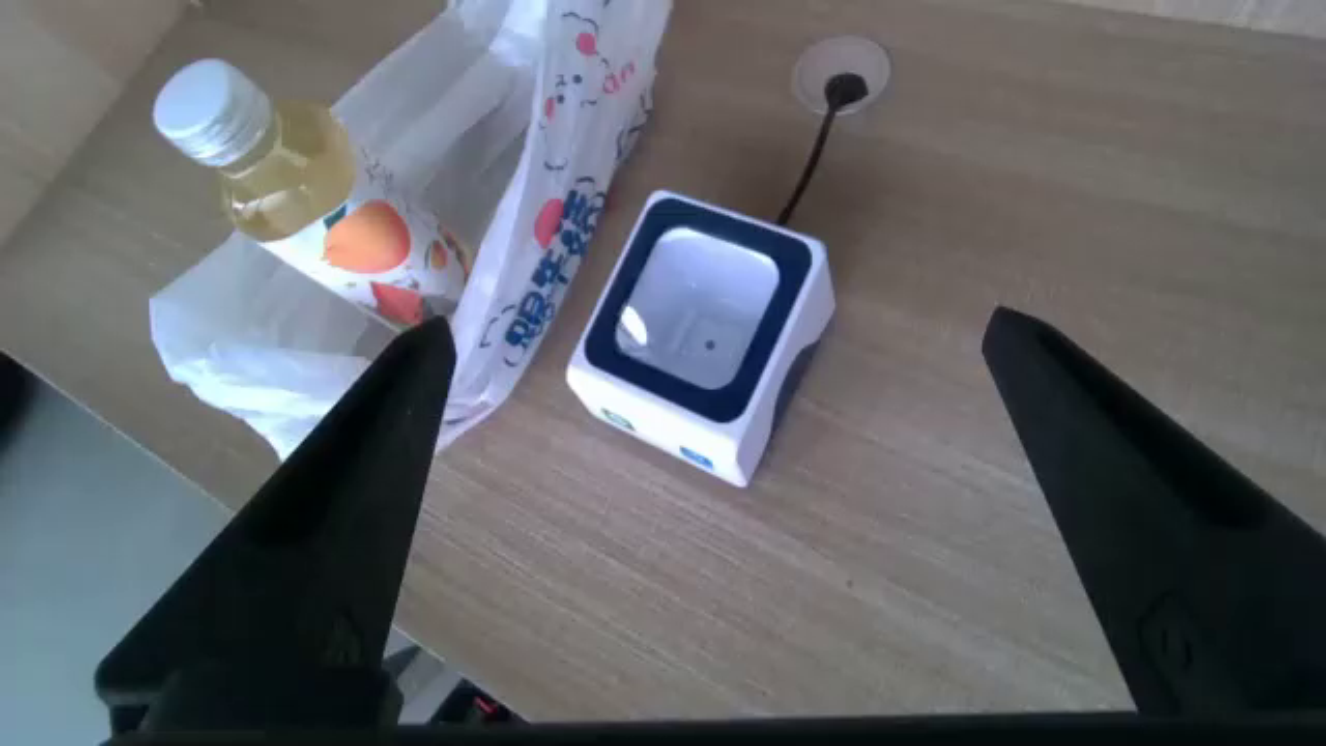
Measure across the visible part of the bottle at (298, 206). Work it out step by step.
Actual span ≈ 6.1 cm
Opposite edges: (262, 243), (358, 148)
Span in pixels = √((358 - 262)² + (243 - 148)²) = 135 px
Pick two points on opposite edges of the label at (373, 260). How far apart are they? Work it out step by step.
Actual span ≈ 6.4 cm
Opposite edges: (340, 296), (423, 209)
Span in pixels = √((423 - 340)² + (296 - 209)²) = 120 px
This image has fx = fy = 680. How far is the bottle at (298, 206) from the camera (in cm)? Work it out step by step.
Distance from the camera = focal length × actual span / span in pixels = 680 × 6.1 / 135 = 30.7 cm
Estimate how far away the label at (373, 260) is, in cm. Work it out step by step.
Distance from the camera = focal length × actual span / span in pixels = 680 × 6.4 / 120 = 36.3 cm
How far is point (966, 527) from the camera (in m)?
0.319
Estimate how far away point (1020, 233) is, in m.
0.369
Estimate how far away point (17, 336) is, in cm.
50.2
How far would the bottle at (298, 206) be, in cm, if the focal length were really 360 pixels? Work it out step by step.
Distance from the camera = focal length × actual span / span in pixels = 360 × 6.1 / 135 = 16.3 cm
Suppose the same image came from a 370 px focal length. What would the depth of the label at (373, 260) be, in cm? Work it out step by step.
Distance from the camera = focal length × actual span / span in pixels = 370 × 6.4 / 120 = 19.7 cm
